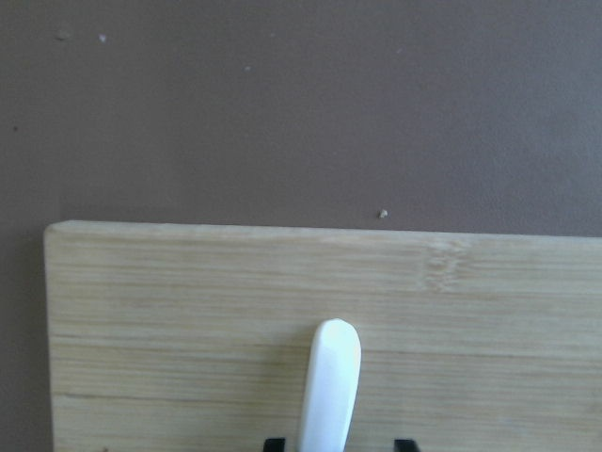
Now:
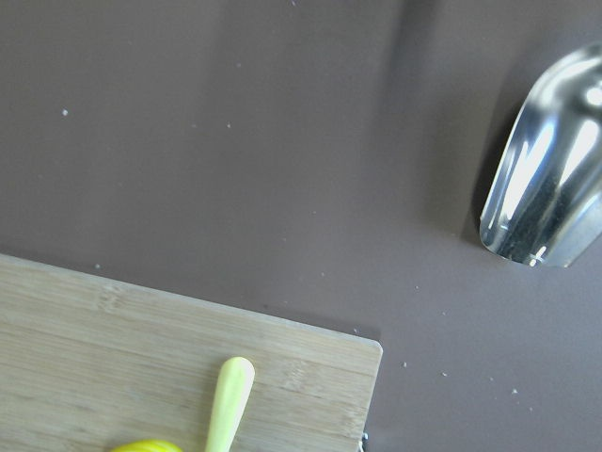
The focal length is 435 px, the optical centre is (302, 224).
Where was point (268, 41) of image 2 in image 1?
out of view
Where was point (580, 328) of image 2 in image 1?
out of view
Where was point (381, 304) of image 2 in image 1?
out of view
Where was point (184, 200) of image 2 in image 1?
[527, 56]
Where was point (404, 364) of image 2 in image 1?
out of view
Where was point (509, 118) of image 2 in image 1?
out of view
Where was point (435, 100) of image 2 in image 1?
out of view
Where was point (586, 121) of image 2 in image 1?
out of view
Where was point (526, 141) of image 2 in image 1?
out of view
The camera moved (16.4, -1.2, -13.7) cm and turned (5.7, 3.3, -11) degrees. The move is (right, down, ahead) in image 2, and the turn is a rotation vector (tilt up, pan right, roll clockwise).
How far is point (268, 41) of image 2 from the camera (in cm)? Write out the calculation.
Same point in image 1: out of view, so can't triangulate
Depth by eye ≈ 30.3 cm
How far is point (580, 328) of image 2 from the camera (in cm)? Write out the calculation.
Same point in image 1: out of view, so can't triangulate
Depth by eye ≈ 31.0 cm
